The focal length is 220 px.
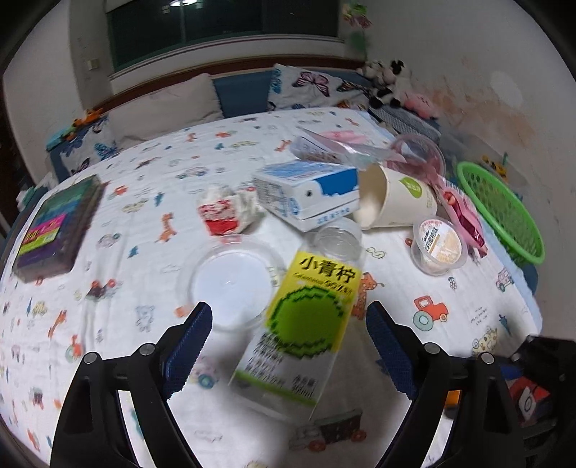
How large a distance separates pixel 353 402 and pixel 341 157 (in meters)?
0.202

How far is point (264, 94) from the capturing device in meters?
1.011

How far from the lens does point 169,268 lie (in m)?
0.208

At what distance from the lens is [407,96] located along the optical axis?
0.922 metres

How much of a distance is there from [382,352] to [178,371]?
0.087 m

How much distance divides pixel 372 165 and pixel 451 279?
15.0 cm

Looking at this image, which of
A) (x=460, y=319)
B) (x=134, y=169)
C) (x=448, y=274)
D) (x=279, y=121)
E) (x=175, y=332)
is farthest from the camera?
(x=279, y=121)

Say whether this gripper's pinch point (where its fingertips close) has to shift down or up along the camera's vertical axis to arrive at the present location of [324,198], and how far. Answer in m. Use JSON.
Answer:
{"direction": "up", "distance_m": 0.072}

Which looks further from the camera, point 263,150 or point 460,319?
point 263,150

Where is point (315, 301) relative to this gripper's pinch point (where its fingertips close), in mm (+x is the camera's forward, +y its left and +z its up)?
(7, -19, -1)

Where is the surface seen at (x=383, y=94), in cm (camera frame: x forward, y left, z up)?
(102.5, -58.9, 92.0)

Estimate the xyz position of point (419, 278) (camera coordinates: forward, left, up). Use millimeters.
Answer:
(194, -133, -34)

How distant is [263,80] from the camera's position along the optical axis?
0.966m

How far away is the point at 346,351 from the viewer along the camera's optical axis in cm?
15.6

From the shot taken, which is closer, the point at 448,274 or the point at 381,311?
the point at 381,311

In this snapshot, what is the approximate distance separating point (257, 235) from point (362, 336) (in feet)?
0.468

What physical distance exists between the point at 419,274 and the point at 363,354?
0.340ft

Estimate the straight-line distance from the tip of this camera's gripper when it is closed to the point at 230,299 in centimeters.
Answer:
7.6

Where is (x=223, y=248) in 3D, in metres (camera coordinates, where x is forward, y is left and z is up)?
(0.222, 0.066, -0.004)

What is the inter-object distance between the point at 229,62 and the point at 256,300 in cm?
152.5

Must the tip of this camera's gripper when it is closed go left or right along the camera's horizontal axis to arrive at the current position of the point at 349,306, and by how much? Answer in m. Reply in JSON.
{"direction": "right", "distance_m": 0.040}

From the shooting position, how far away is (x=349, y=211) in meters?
0.190

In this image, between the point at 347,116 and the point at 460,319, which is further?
the point at 347,116

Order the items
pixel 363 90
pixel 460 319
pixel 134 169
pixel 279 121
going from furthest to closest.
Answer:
pixel 363 90 → pixel 279 121 → pixel 134 169 → pixel 460 319

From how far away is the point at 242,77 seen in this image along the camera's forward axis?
941mm

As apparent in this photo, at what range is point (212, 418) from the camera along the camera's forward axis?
12.1 cm

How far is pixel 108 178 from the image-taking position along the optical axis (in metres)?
0.345
